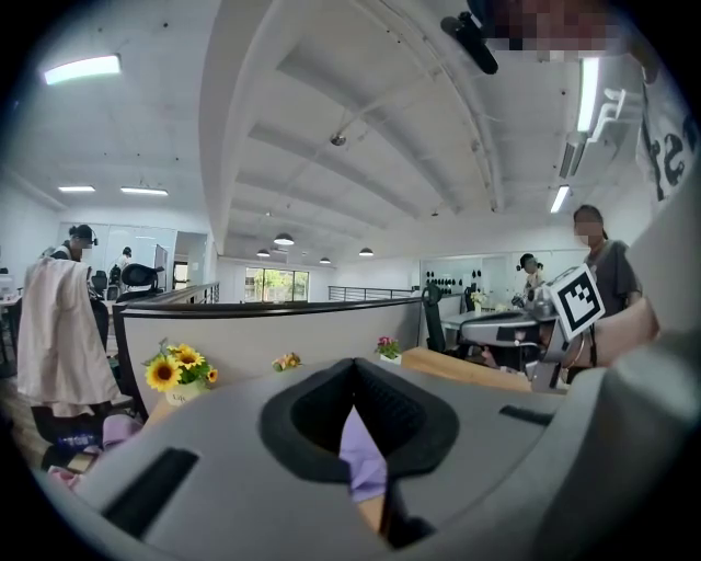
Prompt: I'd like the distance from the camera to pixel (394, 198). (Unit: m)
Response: About 4.30 metres

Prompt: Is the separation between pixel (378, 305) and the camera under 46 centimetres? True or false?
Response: False

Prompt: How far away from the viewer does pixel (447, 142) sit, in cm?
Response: About 216 centimetres

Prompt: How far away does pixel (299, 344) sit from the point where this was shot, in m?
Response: About 0.64 metres

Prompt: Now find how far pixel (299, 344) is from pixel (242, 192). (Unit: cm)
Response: About 469 centimetres

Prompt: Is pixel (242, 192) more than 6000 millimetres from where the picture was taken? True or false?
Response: False

